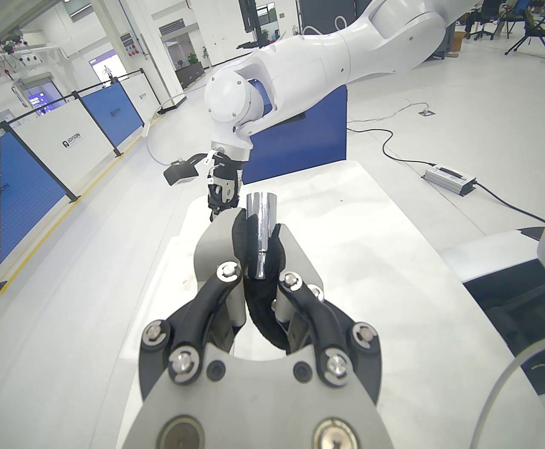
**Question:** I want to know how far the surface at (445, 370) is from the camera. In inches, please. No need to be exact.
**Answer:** Approximately 10in.

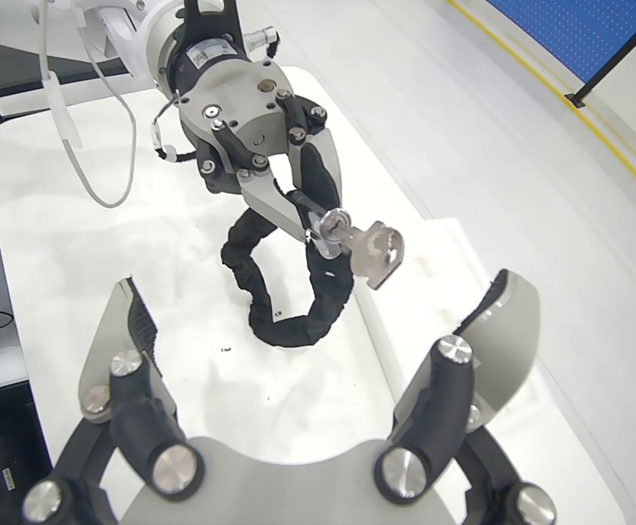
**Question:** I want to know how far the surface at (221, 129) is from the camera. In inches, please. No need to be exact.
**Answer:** Approximately 7in.

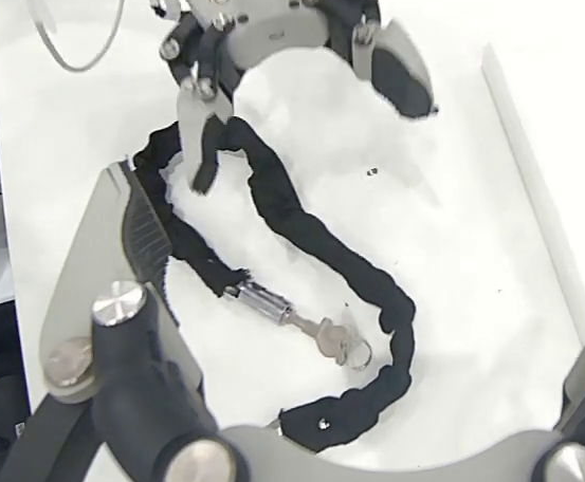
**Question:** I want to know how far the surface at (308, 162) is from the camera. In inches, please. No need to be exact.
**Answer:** Approximately 17in.

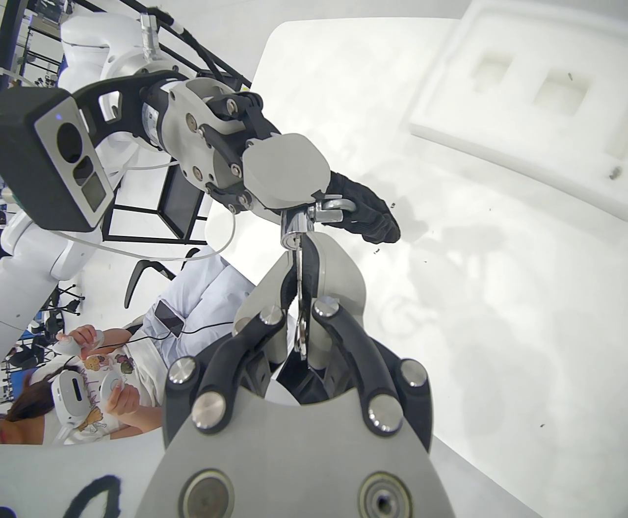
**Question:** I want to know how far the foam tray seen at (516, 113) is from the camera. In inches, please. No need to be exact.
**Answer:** Approximately 11in.

